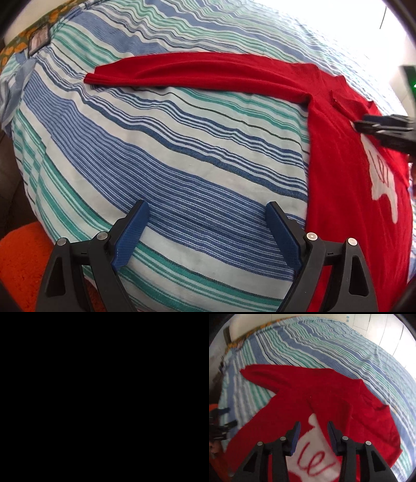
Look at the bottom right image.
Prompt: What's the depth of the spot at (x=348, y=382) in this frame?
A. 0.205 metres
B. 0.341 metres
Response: A

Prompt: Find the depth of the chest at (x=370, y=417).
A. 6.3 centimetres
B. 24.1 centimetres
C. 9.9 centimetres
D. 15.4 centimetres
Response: D

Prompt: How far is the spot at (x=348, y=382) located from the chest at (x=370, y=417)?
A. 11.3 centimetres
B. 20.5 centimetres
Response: A

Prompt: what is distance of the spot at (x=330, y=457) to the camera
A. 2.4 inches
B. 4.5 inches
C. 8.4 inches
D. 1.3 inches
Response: B

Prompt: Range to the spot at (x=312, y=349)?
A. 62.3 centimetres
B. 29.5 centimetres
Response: B

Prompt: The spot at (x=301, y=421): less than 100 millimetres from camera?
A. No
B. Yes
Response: A

